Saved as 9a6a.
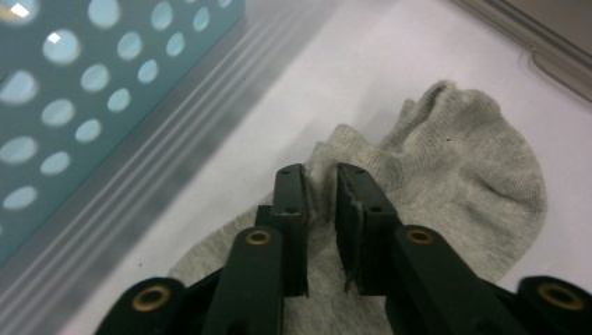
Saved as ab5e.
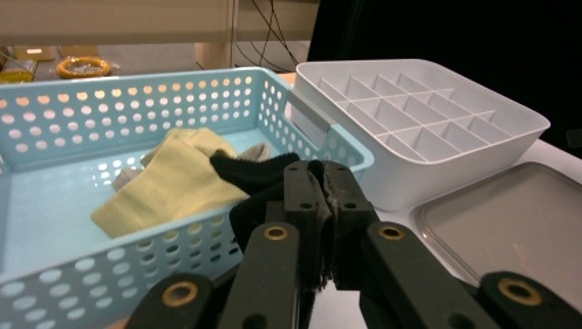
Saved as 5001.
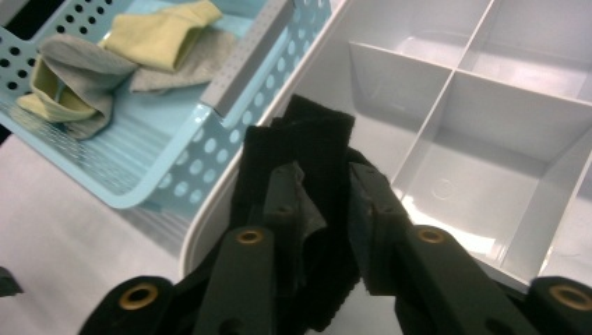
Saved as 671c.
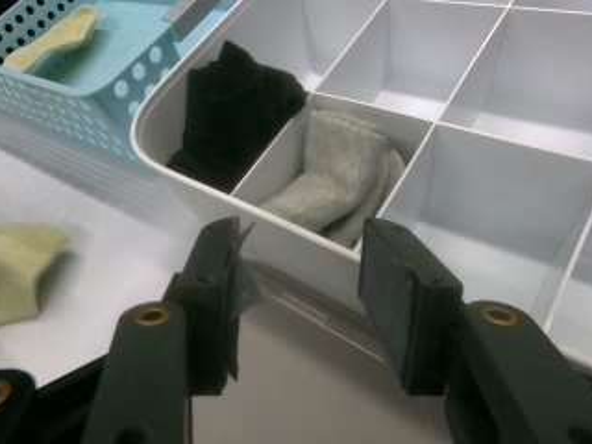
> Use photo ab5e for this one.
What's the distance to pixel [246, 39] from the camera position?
1.712 meters
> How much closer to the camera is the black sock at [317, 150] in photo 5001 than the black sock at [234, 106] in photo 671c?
0.078 meters
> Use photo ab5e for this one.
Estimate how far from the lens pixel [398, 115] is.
0.415 meters
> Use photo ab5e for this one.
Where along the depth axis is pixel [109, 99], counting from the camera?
0.304 meters
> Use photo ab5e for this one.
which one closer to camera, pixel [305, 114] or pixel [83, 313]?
Pixel [83, 313]
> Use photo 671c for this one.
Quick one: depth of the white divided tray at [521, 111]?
0.228 meters
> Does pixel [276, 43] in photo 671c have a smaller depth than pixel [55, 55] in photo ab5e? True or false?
True
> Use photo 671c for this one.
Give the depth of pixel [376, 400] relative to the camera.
0.166 meters
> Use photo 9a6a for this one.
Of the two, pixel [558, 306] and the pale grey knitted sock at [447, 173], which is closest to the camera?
Pixel [558, 306]
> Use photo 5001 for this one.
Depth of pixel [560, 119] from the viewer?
0.136 meters
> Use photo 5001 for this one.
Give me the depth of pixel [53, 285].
0.238 meters
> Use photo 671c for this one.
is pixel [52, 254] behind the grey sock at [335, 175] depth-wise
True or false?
True
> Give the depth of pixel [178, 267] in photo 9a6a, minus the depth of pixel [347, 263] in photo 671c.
-0.021 meters
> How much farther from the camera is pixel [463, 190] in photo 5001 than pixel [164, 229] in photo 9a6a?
0.055 meters
